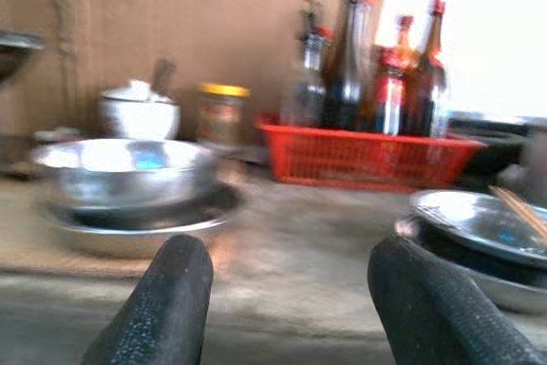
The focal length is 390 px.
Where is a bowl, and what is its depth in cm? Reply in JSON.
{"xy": [103, 177], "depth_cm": 25.8}
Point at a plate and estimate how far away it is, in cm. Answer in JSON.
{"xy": [473, 218], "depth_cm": 35.5}
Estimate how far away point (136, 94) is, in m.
0.63
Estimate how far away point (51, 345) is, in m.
0.24
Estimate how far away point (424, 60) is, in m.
0.55
